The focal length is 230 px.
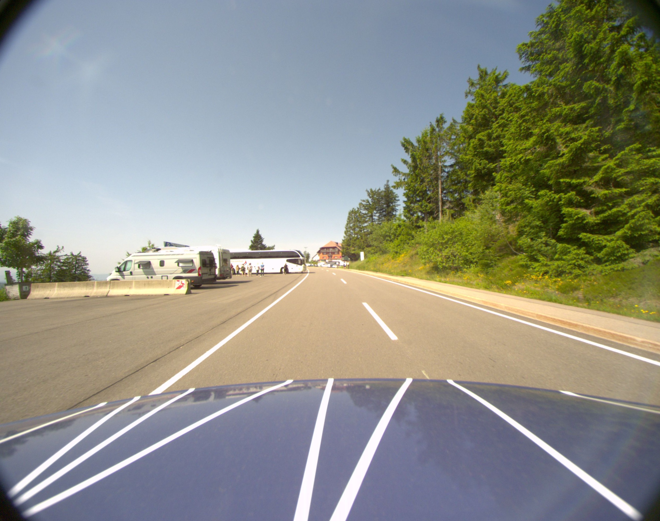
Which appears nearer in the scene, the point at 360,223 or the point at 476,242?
the point at 476,242

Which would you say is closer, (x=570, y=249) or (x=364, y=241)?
(x=570, y=249)

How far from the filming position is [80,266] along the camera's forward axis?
227ft

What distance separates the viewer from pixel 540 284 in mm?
10191

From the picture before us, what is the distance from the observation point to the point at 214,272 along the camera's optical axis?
634 inches

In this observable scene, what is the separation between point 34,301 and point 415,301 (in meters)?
19.0

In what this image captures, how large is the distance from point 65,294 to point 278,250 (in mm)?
22027

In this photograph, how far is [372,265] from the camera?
120 feet

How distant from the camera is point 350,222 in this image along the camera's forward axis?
7599cm

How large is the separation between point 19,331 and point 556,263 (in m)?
19.0

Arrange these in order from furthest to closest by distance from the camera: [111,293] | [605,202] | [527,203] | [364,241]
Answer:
[364,241], [111,293], [527,203], [605,202]

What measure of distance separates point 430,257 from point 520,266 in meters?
6.87

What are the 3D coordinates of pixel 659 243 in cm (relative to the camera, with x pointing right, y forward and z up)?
(1102, 780, 65)

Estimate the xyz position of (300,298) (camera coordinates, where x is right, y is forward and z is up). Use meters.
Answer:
(-1.43, 10.61, -1.64)

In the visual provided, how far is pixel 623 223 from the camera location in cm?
841

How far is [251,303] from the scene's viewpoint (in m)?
9.83

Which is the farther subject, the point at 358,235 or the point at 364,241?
the point at 358,235

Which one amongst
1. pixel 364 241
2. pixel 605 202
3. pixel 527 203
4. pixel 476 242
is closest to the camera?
pixel 605 202

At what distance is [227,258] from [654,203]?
22589mm

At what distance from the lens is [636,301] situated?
6851 millimetres

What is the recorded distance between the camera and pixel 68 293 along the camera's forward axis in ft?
40.2

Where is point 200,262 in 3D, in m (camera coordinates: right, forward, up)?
(-8.22, 14.51, 0.04)

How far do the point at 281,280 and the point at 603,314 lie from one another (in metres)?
19.3
